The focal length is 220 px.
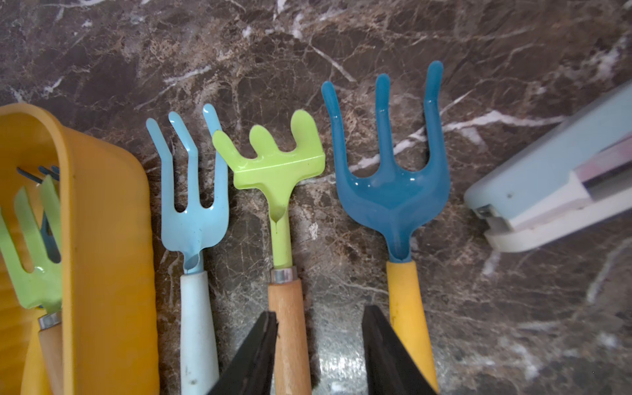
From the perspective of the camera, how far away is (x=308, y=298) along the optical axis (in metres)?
0.160

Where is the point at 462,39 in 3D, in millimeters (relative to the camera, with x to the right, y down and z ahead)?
(102, -100, 150)

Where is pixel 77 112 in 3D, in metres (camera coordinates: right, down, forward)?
(-0.232, -0.079, 0.218)

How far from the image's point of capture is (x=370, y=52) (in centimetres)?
16.2

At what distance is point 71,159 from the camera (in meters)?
0.130

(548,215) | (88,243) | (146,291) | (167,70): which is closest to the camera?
(548,215)

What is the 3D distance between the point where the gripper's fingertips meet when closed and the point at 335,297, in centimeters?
6.5

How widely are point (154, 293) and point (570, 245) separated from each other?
29.0 centimetres

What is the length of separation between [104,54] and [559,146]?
359mm

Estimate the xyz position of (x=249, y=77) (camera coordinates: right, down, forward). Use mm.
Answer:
(-52, -92, 181)

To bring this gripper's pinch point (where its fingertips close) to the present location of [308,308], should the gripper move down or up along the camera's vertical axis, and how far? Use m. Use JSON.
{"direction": "down", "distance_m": 0.023}

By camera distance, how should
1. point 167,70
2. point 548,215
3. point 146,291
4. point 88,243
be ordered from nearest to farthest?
point 548,215 < point 88,243 < point 146,291 < point 167,70

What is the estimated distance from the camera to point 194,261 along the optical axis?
0.165 metres

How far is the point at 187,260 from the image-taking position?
0.167 m

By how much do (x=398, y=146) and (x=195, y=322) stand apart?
0.603 feet

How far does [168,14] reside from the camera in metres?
0.202

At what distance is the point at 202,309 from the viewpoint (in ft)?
0.523

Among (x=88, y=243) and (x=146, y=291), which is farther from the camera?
(x=146, y=291)

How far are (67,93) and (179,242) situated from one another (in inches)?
7.86

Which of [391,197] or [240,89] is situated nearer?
[391,197]

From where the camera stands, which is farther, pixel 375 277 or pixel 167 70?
pixel 167 70

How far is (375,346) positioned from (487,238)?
102 mm

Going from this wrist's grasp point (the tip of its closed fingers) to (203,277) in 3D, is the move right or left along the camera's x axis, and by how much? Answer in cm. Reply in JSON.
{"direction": "left", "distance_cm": 8.2}

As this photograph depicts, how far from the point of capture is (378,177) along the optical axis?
0.150 metres

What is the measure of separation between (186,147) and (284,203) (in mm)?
95

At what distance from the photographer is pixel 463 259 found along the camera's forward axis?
0.142 m

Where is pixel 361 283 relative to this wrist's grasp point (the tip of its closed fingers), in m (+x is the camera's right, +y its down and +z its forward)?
(0.033, 0.005, 0.058)
